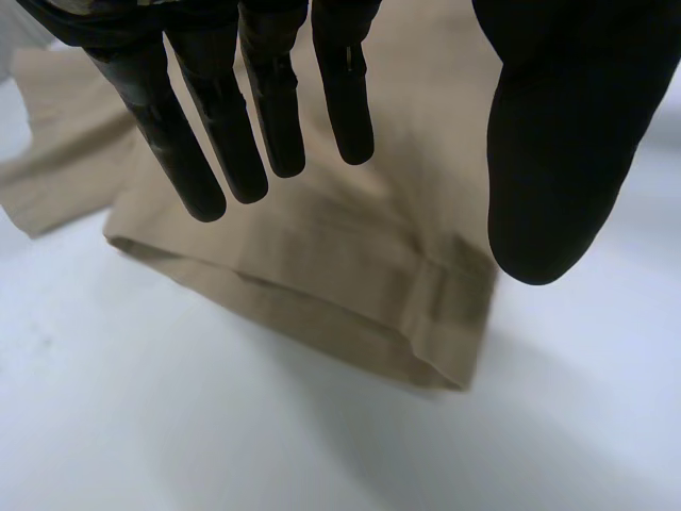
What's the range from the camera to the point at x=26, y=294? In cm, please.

28.3 cm.

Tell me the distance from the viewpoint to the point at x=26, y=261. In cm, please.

30.2 cm.

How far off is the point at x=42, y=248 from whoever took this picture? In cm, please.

30.5 cm.

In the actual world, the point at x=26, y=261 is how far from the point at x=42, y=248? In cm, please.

1.4 cm.

